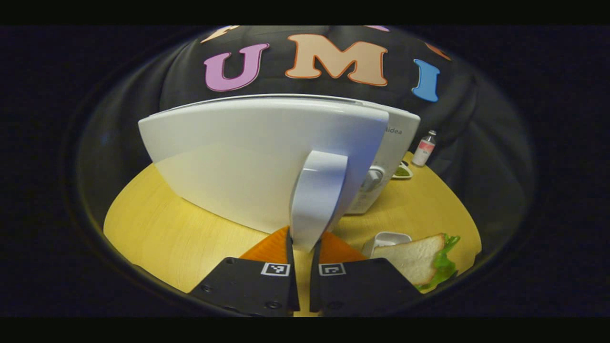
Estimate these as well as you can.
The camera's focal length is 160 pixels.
Between point <264, 222> and point <228, 187>, the one more in the foreground is point <228, 187>.
Between point <254, 202> and point <288, 153>, the one more in the foreground is point <288, 153>.
Between point <246, 179> and point <318, 83>, the one more in the foreground is point <246, 179>.
The image puts point <395, 94> at a depth of 41 cm.
The segment joining point <254, 202> and point <264, 222> has a length of 5 cm.
